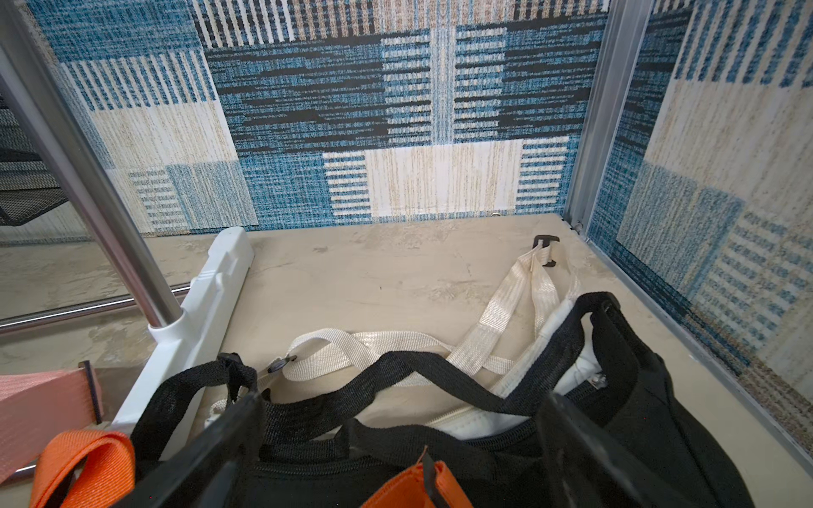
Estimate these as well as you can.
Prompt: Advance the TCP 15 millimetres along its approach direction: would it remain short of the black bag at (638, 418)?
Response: Yes

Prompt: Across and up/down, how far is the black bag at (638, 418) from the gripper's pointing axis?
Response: The in-plane displacement from the gripper axis to the black bag at (638, 418) amounts to 12.4 centimetres right and 5.2 centimetres down.

